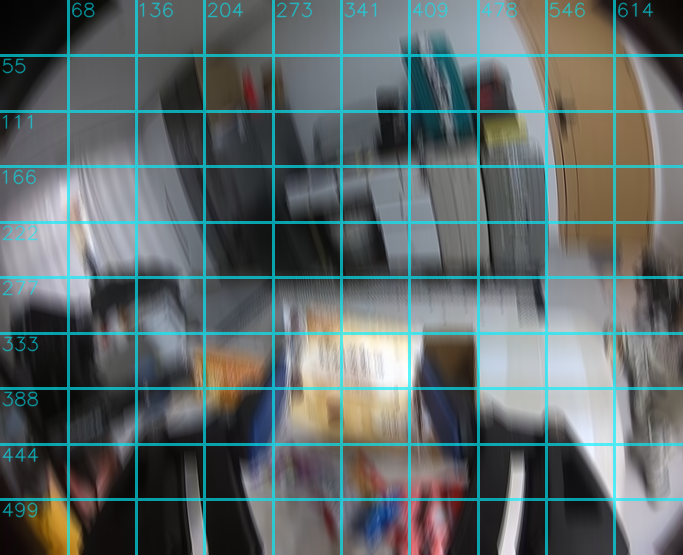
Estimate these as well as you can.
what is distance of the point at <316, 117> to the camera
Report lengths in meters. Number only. 2.04
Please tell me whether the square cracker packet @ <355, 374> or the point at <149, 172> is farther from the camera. point at <149, 172>
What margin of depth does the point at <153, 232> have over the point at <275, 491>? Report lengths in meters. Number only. 2.62
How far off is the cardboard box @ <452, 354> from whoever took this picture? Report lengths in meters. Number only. 0.41
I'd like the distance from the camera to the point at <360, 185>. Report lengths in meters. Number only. 1.70
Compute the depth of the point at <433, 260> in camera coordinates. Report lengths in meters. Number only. 1.81
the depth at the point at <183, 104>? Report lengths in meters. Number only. 1.94
